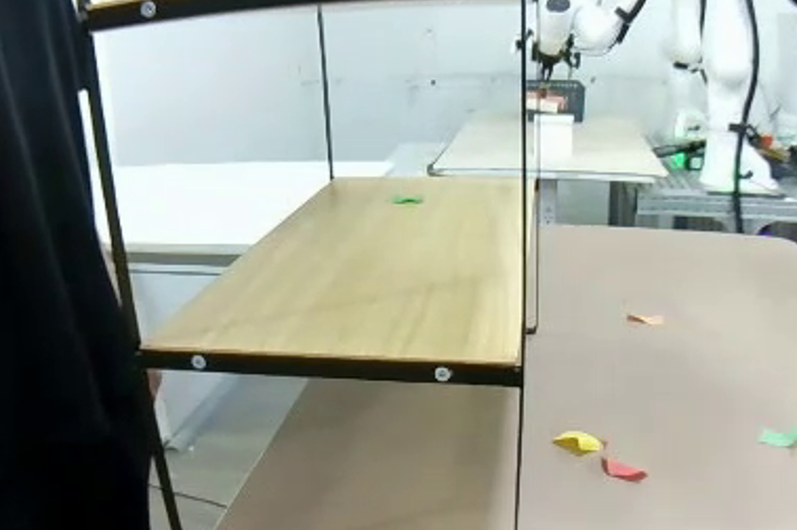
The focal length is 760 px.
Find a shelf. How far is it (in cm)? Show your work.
Position in the image: (373, 270)
Edge pixels: (223, 269), (525, 283)
Size in pixels = √((525 − 223)² + (283 − 269)²) = 302 px
Actual size ≈ 19.4 cm
Distance = focal length × actual size ÷ size in pixels = 760 × 19.4 ÷ 302 = 48.8 cm
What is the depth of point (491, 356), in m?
0.356
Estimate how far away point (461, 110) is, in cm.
340.0
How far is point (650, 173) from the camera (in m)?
1.798
